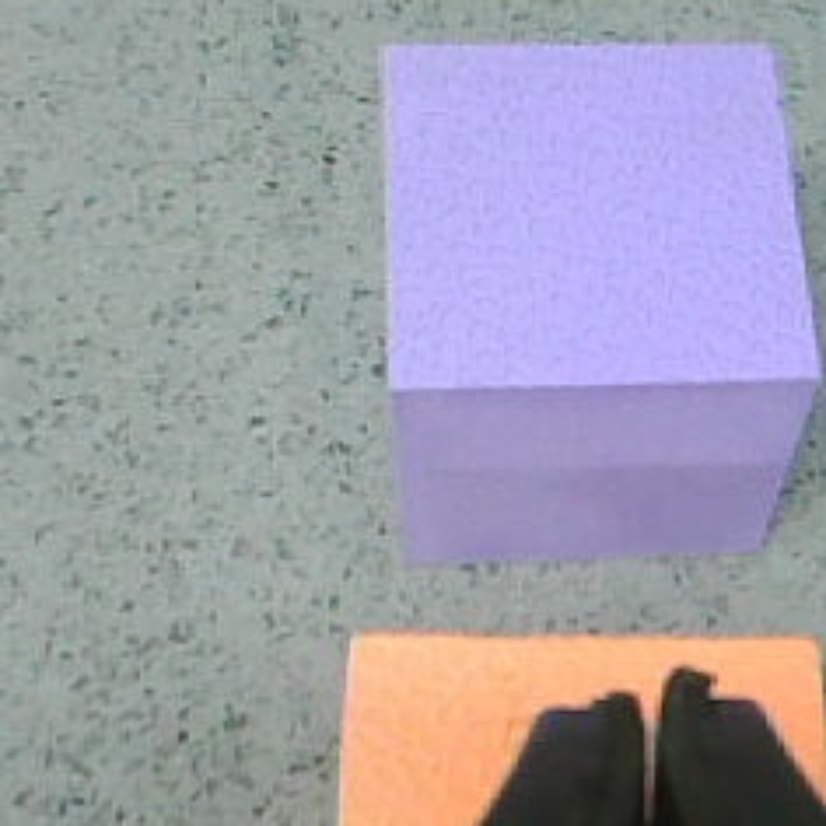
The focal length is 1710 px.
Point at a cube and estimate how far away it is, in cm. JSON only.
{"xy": [600, 320], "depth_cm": 24.3}
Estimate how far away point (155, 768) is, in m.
0.268
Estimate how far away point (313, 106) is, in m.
0.333
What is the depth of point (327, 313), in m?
0.310
